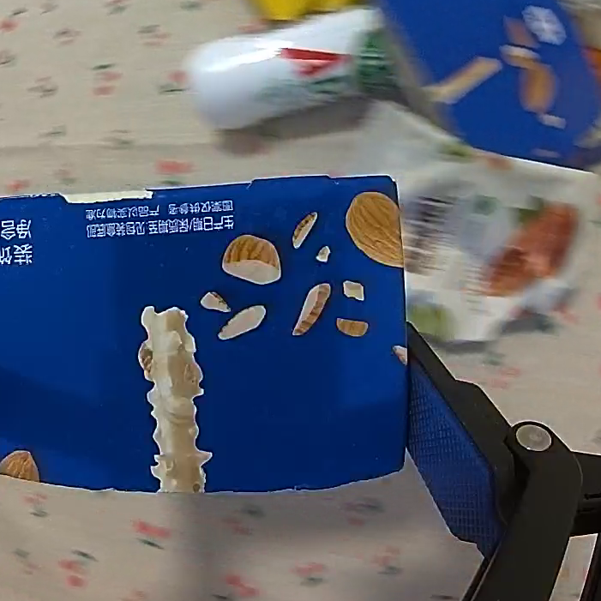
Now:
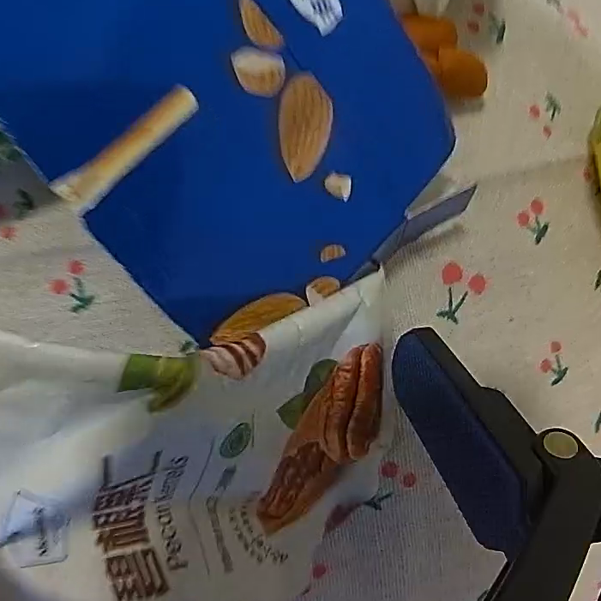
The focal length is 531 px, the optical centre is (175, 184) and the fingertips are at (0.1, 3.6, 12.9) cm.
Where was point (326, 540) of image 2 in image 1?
[510, 326]
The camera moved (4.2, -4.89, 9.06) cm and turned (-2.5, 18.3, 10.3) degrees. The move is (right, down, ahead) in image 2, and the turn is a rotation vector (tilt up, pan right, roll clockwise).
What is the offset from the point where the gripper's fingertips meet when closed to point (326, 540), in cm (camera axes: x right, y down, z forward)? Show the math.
Same point in image 1: (510, 326)
Lens distortion: too large to triangulate
Depth by eye ≈ 10.0 cm
Right of the camera ≈ 3.5 cm
Down from the camera ≈ 8.3 cm
Offset = (right, down, depth) - fingertips = (3.5, 8.3, 10.0) - (0.1, 3.6, 12.9) = (3.4, 4.7, -2.9) cm
If I closed now, would that point be between the fingertips? no
